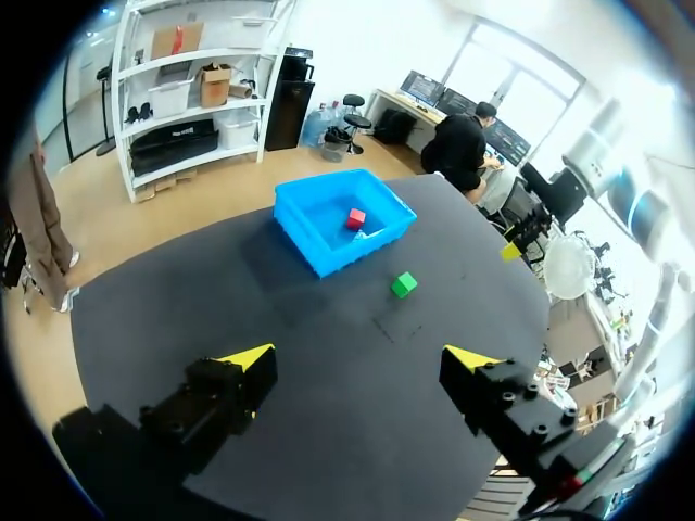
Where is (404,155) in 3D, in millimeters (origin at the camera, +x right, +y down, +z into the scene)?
(604, -1426, 2684)

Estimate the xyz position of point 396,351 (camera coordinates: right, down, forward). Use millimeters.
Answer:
(60, 132, 332)

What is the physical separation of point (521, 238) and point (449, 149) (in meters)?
1.674

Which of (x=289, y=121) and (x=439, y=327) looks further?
(x=289, y=121)

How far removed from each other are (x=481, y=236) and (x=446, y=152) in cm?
130.9

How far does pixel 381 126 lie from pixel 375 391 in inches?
119.05

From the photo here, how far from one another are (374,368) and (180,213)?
4.826 ft

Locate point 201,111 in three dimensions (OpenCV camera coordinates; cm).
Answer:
(-96.8, -95.6, 91.7)

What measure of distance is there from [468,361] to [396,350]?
10.67 inches

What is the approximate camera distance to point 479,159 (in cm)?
158.1

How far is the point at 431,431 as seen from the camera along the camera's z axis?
0.266m

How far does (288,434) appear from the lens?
210 mm

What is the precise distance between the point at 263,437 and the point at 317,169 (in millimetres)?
1926

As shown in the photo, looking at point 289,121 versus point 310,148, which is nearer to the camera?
point 289,121

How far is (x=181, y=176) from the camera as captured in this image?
1.190 meters

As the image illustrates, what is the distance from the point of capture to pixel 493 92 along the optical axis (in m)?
1.983

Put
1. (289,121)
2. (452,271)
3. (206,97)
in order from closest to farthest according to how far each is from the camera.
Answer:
(452,271), (206,97), (289,121)

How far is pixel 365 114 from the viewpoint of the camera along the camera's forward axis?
2353 mm

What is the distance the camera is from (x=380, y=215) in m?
0.496

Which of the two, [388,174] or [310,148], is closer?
[310,148]

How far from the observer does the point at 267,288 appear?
321mm

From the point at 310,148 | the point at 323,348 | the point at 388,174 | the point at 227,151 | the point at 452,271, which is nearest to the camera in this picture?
the point at 323,348

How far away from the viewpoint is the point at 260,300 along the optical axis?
1.001 feet
